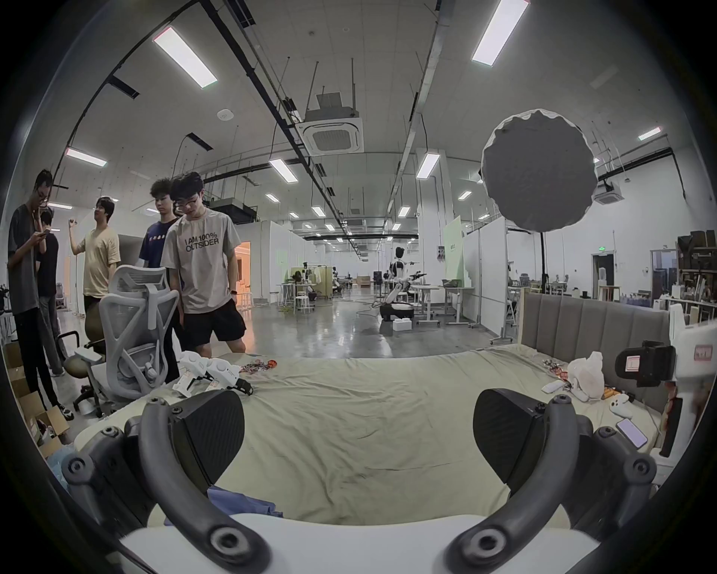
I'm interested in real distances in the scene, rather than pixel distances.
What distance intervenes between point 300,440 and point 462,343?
9.058 ft

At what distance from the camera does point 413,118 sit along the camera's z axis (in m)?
3.40

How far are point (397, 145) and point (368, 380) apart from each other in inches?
271.09

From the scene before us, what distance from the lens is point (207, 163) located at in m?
5.32

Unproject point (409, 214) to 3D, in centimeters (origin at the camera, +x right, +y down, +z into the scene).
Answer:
(181.2, -263.9, 723.5)

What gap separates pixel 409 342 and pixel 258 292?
567.7 cm

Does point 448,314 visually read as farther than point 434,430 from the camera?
Yes

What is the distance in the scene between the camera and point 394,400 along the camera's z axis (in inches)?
28.71

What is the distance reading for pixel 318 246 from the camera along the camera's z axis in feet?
25.10

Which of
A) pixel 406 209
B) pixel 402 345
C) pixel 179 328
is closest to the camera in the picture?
pixel 179 328

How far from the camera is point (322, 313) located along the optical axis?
5.45m

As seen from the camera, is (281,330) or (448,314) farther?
(448,314)

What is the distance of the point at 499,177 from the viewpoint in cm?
102.5

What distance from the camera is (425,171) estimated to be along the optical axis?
4.32 m

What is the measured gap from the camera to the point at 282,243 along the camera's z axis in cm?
726.7

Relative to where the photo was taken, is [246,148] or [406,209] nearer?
[246,148]

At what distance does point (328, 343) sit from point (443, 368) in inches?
91.96

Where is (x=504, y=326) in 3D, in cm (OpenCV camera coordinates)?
(206.3, 55.0, 252.1)

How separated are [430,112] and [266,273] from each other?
692.0 centimetres

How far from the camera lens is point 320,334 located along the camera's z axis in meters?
3.60

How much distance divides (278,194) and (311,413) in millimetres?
8257

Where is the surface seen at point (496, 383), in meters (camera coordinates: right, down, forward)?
(0.602, 0.422, 0.736)

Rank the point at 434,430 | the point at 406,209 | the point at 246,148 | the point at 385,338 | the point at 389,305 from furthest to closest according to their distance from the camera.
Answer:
the point at 406,209 → the point at 246,148 → the point at 389,305 → the point at 385,338 → the point at 434,430
